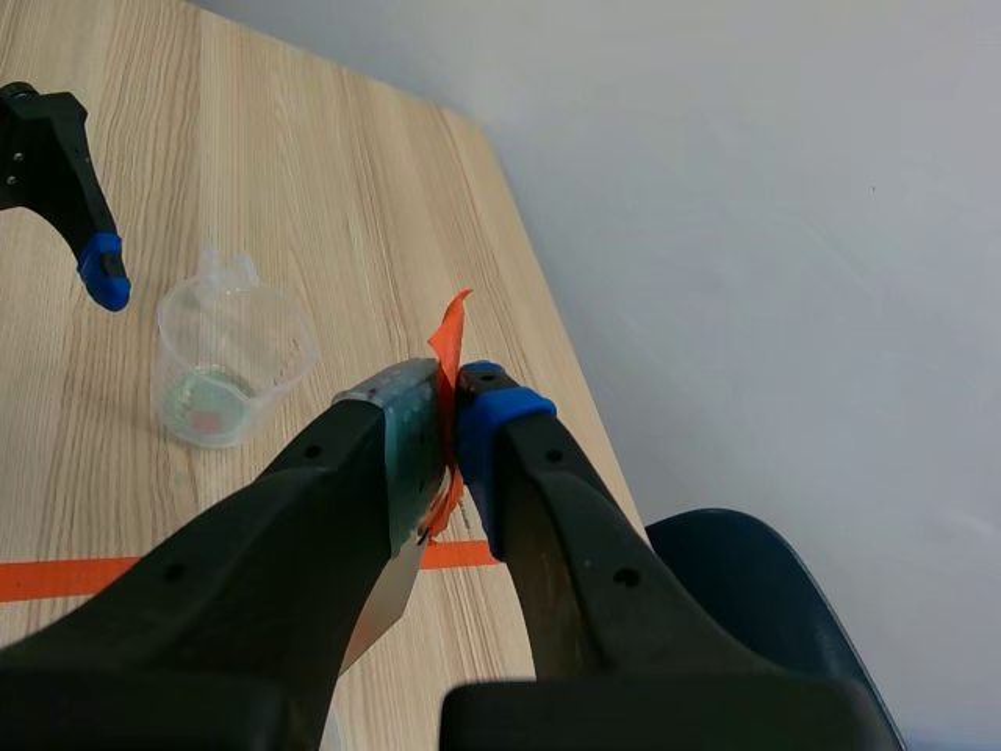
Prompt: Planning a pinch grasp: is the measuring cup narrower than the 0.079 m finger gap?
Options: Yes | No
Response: No

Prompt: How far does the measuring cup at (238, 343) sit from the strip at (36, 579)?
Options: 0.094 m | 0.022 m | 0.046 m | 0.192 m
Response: 0.192 m

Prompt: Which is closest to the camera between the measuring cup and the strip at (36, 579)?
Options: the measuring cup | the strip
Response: the strip

